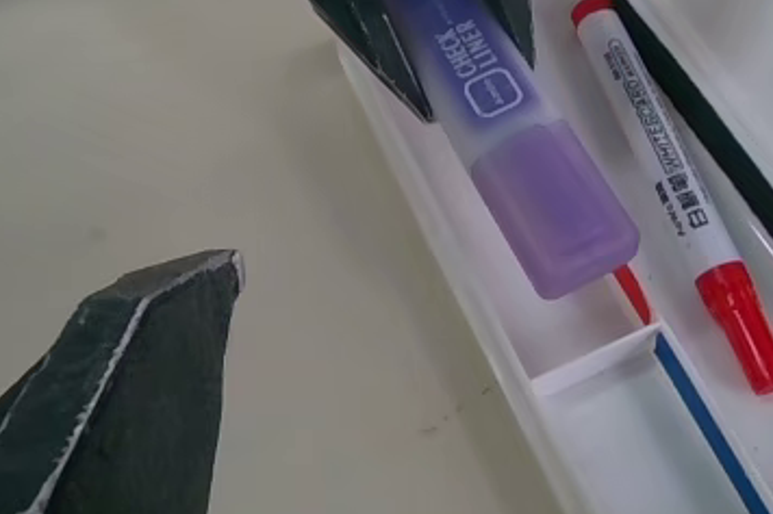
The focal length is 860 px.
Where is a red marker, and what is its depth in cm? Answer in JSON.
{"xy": [693, 220], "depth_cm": 22.9}
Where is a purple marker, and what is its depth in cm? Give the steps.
Location: (554, 207)
Edge pixels: (446, 129), (530, 74)
Apparent size = sqrt((530 - 446)**2 + (129 - 74)**2) = 100 px
True size ~ 2.3 cm
Distance = focal length * true size / apparent size = 860 * 2.3 / 100 = 19.8 cm
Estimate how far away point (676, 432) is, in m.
0.206
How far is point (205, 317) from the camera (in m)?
0.089
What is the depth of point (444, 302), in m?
0.224
